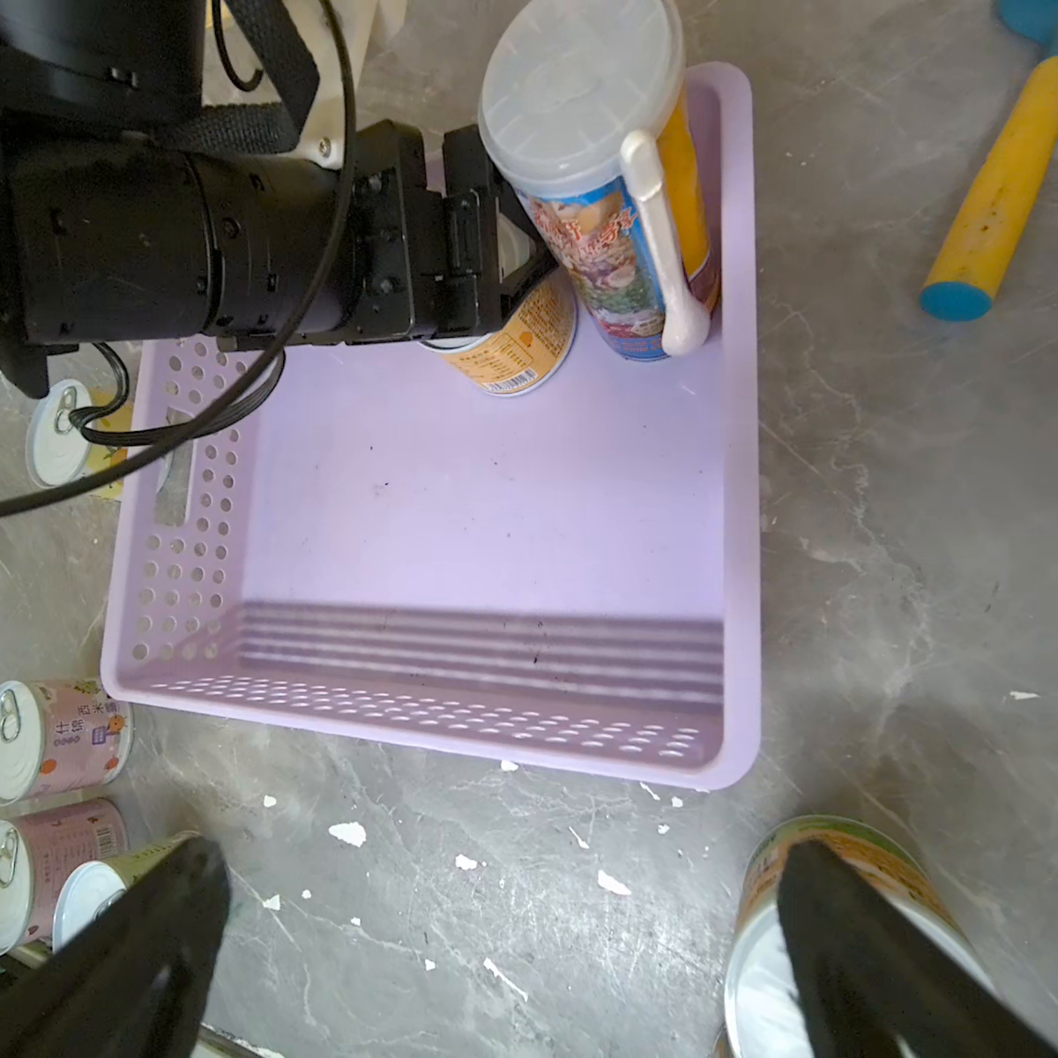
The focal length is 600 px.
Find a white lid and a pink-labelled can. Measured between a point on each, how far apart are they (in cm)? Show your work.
White lid: pixel (588, 60), depth ≈ 18.9 cm
Pink-labelled can: pixel (53, 736), depth ≈ 39.0 cm
Offset across the image ≈ 41.4 cm
Depth offset = 39.0 - 18.9 = 20.1 cm
Straight-line distance = √(offset across the image² + depth offset²) = √(41.4² + 20.1²) = 46.0 cm
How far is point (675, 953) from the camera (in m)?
0.269
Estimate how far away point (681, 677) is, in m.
0.284
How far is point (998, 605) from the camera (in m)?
0.241
